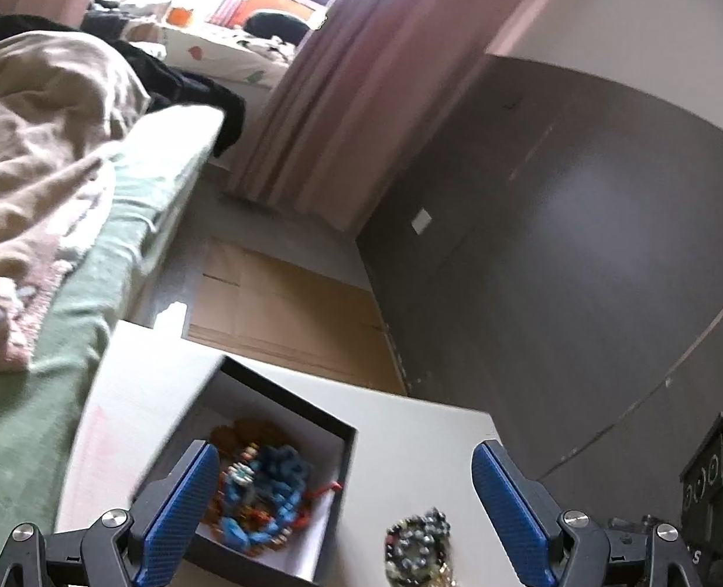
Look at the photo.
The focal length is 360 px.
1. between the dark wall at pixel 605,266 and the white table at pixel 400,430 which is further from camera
dark wall
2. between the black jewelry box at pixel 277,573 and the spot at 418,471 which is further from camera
spot at 418,471
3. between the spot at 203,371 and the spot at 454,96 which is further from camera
spot at 454,96
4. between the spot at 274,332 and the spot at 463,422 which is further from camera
spot at 274,332
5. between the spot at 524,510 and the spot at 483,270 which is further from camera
spot at 483,270
